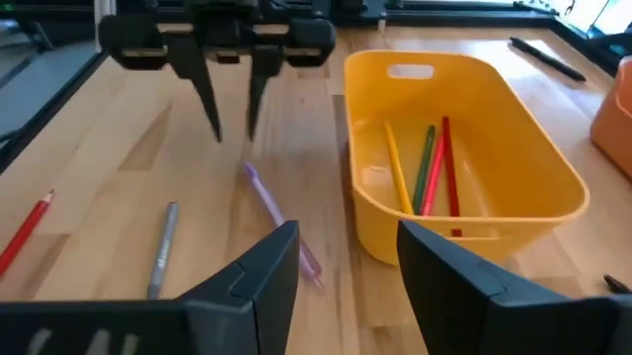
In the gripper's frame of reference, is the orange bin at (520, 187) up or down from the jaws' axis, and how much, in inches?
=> down 1.5
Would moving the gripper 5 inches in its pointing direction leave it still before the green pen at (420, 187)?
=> yes
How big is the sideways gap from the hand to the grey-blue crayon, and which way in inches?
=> left 5.1
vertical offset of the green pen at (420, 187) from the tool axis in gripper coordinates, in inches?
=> down 2.1
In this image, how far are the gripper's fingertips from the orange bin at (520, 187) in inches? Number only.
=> 8.0
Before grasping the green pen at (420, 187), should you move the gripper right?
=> yes
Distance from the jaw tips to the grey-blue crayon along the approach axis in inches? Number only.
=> 3.5
